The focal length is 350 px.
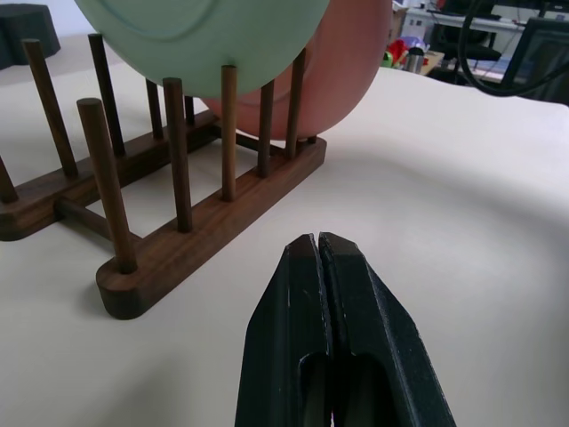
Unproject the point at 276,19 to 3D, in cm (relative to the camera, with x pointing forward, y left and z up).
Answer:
(15.6, 0.3, 8.8)

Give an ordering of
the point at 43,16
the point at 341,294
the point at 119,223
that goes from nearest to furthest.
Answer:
the point at 341,294 → the point at 119,223 → the point at 43,16

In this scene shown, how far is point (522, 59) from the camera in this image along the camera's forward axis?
1106 mm

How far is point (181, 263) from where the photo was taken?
17.2 cm

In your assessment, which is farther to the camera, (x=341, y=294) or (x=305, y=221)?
(x=305, y=221)

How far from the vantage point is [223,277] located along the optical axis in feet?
0.60

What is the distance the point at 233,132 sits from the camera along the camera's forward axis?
0.609 feet

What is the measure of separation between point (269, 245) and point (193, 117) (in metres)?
0.15

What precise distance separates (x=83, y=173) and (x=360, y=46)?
193 mm

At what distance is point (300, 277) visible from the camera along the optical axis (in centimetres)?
7.3

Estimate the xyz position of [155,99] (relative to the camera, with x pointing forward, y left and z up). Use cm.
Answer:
(25.6, 9.5, 8.5)

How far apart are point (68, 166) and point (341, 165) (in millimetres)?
205

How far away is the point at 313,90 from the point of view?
23.9cm

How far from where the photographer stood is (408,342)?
0.207ft

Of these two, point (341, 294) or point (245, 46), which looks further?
point (245, 46)

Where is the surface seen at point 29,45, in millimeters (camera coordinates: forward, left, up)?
(174, 128, 85)

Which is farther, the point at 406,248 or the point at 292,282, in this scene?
the point at 406,248

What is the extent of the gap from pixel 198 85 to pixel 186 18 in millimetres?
36

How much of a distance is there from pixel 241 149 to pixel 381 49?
14.0cm

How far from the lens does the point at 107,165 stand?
124mm

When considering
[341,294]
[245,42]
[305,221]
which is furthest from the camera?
[305,221]

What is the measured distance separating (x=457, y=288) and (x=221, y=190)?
0.15 metres

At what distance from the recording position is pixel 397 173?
0.30m
